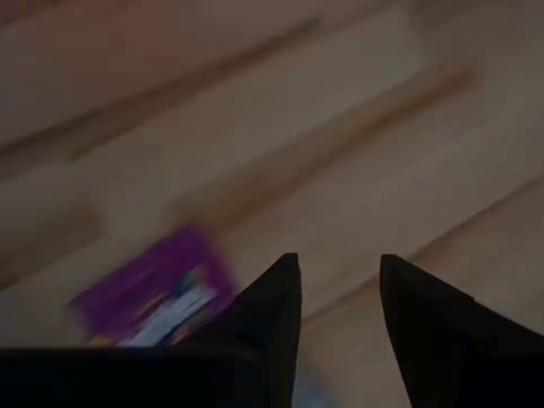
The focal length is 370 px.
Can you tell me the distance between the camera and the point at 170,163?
0.202m

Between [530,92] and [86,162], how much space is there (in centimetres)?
26.2

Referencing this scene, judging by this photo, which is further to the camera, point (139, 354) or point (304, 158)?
point (304, 158)

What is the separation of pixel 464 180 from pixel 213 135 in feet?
0.494

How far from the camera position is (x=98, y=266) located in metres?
0.202

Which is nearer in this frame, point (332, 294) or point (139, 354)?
point (139, 354)

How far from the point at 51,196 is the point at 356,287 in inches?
6.72

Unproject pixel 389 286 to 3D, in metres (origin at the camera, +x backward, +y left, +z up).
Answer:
(-0.092, -0.030, -0.021)

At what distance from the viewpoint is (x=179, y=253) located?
0.668ft

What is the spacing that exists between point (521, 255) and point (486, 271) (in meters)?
0.027

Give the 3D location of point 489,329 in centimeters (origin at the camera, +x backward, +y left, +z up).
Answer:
(-5.9, -3.7, -2.2)

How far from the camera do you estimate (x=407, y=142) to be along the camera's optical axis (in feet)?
0.688

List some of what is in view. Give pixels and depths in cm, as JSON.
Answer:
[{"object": "purple candy", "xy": [154, 297], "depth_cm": 20.4}]

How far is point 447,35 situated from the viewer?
0.683ft

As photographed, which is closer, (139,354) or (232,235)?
(139,354)

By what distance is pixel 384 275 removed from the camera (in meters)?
0.096

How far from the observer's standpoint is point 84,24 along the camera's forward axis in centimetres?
19.5

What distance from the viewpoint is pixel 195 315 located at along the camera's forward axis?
20.5 centimetres
